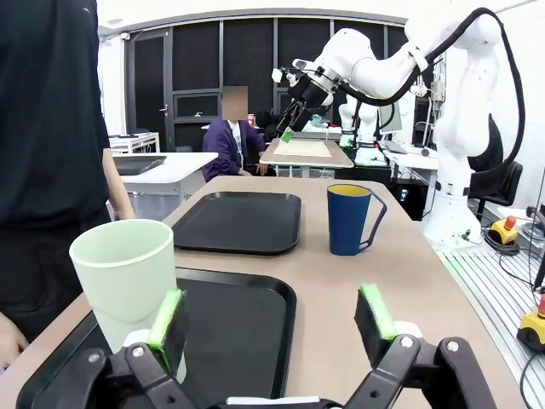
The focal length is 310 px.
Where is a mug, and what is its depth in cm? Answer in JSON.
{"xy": [350, 220], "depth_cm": 51.0}
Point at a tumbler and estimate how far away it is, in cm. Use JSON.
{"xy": [128, 286], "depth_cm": 20.1}
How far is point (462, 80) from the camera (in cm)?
71.9
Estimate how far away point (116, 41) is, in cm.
393.6
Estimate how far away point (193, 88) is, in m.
4.535
